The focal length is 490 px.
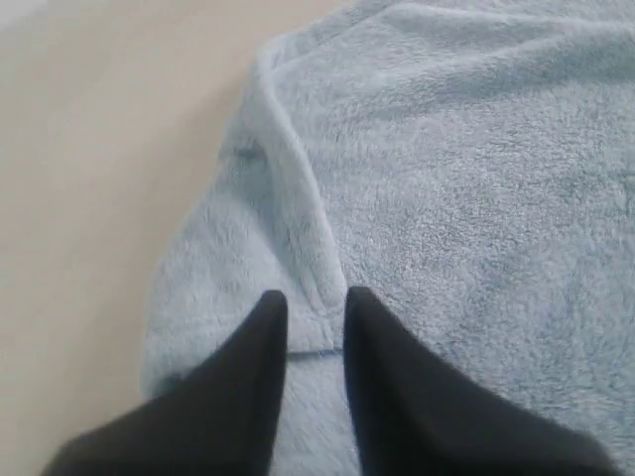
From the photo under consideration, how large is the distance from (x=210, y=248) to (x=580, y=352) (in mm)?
198

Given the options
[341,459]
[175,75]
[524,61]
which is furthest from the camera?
[175,75]

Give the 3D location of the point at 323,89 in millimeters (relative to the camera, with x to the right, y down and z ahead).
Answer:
(5, -83, 321)

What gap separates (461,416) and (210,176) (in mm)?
268

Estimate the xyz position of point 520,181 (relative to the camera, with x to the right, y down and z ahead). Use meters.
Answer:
(0.111, -0.018, 0.266)

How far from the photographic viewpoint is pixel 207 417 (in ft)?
0.203

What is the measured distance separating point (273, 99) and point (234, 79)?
0.040 m

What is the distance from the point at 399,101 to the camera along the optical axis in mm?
304

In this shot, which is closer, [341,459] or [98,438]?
[98,438]

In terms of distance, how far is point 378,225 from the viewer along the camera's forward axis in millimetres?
275

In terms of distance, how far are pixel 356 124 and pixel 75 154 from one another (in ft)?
0.662

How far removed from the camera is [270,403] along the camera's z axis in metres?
0.075

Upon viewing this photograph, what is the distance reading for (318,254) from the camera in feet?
0.894

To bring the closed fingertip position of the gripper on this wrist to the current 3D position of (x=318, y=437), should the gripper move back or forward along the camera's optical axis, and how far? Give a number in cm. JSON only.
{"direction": "forward", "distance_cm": 11.1}

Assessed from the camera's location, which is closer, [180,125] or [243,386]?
[243,386]

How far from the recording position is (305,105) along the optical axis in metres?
0.319

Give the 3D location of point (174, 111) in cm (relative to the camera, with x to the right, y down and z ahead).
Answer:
(-10.0, -7.4, 34.6)

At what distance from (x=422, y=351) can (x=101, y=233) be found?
0.280 metres

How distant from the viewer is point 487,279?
0.826ft

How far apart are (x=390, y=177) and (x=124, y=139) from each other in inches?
7.49

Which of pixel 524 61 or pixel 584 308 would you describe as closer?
pixel 584 308

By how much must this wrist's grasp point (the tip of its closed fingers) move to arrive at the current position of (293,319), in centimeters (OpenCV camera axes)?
(-1.4, 2.3, 13.9)

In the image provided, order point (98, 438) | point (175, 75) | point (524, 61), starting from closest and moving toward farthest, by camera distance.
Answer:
1. point (98, 438)
2. point (524, 61)
3. point (175, 75)

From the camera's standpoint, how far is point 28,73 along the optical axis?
1.304ft

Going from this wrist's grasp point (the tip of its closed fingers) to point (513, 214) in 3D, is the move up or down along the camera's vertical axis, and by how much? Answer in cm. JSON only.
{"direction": "up", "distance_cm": 3.3}

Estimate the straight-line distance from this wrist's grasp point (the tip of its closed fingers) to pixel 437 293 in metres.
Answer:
0.146

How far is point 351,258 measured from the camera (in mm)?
269
